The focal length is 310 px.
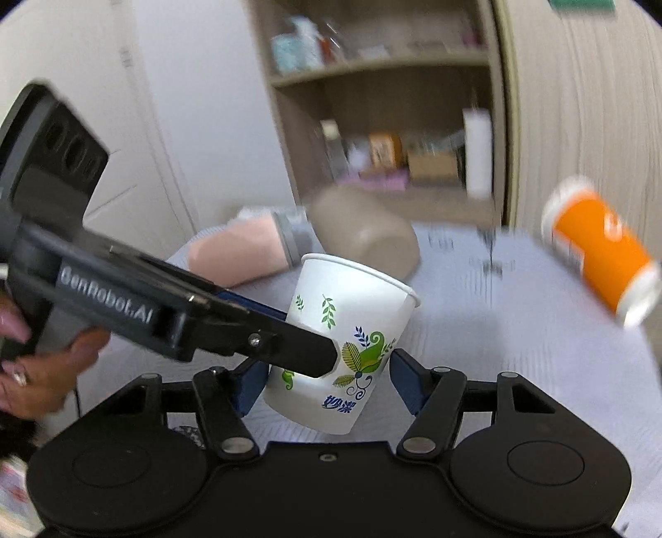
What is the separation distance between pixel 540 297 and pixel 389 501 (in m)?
0.259

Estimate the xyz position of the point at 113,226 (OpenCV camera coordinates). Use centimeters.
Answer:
(-89.9, -25.7, 104.2)

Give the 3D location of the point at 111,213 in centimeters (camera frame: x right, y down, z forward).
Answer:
(-90.2, -30.9, 102.1)

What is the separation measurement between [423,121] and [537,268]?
0.651 m

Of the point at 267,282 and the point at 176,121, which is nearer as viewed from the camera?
the point at 267,282

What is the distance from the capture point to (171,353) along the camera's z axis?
3.25 inches

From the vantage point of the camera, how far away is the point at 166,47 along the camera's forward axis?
87.8cm

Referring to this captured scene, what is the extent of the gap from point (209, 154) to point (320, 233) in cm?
115.1

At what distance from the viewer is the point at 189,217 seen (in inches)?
54.78

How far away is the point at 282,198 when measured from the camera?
1.202 meters

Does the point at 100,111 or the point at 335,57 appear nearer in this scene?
the point at 335,57

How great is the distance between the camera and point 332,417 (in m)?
0.131

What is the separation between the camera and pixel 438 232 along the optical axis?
0.338 metres

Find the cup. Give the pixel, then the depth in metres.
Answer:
[352, 330], 0.128 metres

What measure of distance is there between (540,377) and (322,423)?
0.507 feet

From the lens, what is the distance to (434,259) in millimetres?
300

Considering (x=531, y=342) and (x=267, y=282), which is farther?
(x=267, y=282)

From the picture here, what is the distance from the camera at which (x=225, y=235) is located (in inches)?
12.01
